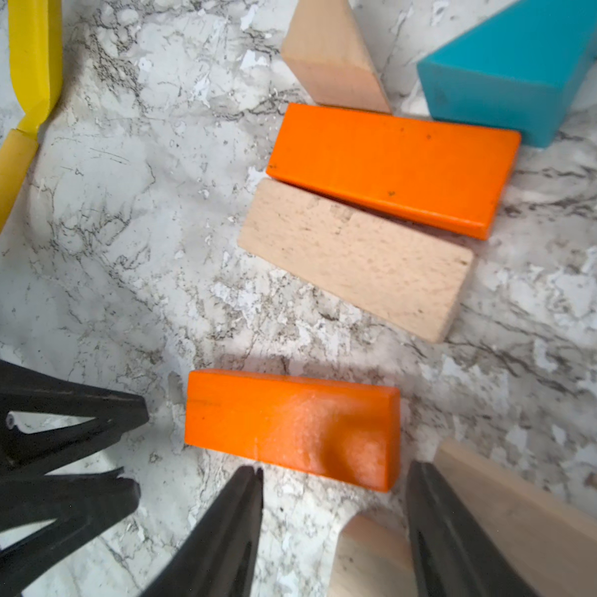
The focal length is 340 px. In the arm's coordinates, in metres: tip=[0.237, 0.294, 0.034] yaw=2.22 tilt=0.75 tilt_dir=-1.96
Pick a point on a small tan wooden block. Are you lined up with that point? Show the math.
Small tan wooden block: pixel (394, 270)
Going straight down, the gripper lands at: (340, 475)
Offset right in the image ≈ 0.019 m
Offset up in the image ≈ 0.060 m
Image right, in the arm's axes = (cos(yaw), sin(yaw)) = (cos(2.22), sin(2.22)) = (-0.605, 0.797)
Image up, in the arm's axes = (-sin(yaw), cos(yaw)) = (-0.797, -0.605)
Move = offset right · image right + offset up · image up = 0.019 · (-0.605, 0.797) + 0.060 · (-0.797, -0.605) = (-0.059, -0.021) m
Goal = tip + move = (0.237, 0.294) + (-0.059, -0.021) = (0.178, 0.273) m
Length of the move = √((-0.059)² + (-0.021)²) = 0.063 m
Lined up (within 0.02 m)? 0.063 ≥ 0.02, so no
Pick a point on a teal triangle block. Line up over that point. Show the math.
Teal triangle block: pixel (504, 77)
Going straight down, the gripper lands at: (340, 475)
Offset right in the image ≈ 0.052 m
Offset up in the image ≈ 0.101 m
Image right, in the arm's axes = (cos(yaw), sin(yaw)) = (cos(2.22), sin(2.22)) = (-0.605, 0.797)
Image up, in the arm's axes = (-sin(yaw), cos(yaw)) = (-0.797, -0.605)
Move = offset right · image right + offset up · image up = 0.052 · (-0.605, 0.797) + 0.101 · (-0.797, -0.605) = (-0.112, -0.020) m
Goal = tip + move = (0.237, 0.294) + (-0.112, -0.020) = (0.125, 0.274) m
Length of the move = √((-0.112)² + (-0.020)²) = 0.114 m
Lined up before moving (within 0.02 m)? 0.114 ≥ 0.02, so no
